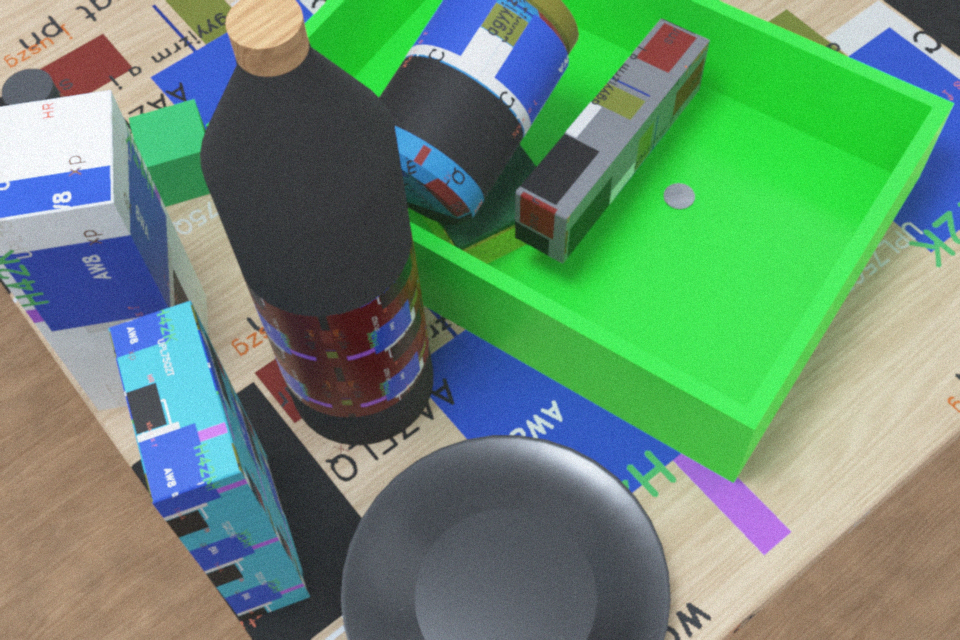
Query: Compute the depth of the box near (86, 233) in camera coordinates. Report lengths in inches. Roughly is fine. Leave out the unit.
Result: 23
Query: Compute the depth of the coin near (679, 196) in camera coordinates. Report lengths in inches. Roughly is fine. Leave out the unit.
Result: 31
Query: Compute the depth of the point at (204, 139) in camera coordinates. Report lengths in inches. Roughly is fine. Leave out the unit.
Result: 21
